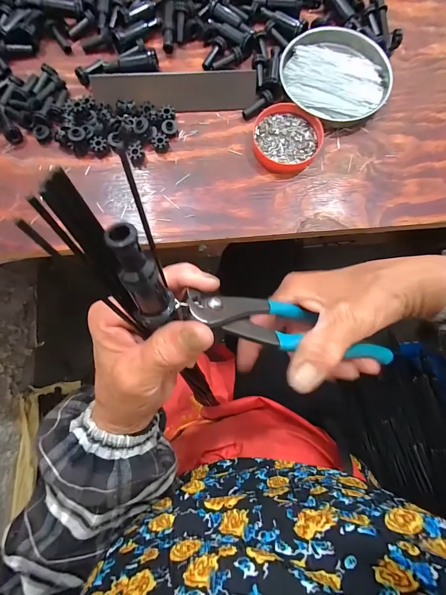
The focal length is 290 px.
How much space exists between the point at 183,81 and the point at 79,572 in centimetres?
52.0

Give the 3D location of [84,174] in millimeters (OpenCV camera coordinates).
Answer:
(-161, -143, 337)

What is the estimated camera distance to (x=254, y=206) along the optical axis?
33.4cm

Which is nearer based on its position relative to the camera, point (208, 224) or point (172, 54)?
point (208, 224)

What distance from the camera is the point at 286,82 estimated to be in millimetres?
355

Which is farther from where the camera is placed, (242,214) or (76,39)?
(76,39)

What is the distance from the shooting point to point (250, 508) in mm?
206

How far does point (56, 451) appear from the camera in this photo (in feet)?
0.664

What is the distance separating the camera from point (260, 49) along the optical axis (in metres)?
0.368

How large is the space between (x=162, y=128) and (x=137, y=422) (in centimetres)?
31.6

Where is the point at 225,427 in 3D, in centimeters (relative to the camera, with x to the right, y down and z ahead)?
(0.4, 16.7, 37.1)

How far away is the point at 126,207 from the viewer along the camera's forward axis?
33.4cm

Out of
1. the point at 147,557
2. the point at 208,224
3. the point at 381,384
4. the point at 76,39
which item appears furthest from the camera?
the point at 381,384

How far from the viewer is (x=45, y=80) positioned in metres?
0.348

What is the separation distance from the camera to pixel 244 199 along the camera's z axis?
1.104ft

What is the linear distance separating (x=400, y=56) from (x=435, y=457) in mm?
1031

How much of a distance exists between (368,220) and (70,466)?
366mm

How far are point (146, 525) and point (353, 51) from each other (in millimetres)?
560

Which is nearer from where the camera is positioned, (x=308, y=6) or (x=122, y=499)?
(x=122, y=499)

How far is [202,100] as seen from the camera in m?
0.401

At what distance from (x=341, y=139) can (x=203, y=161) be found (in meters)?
0.171

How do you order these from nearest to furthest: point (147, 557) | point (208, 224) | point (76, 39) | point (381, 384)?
point (147, 557), point (208, 224), point (76, 39), point (381, 384)

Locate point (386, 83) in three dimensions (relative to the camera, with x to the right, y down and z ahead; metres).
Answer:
(0.202, -0.265, 0.358)
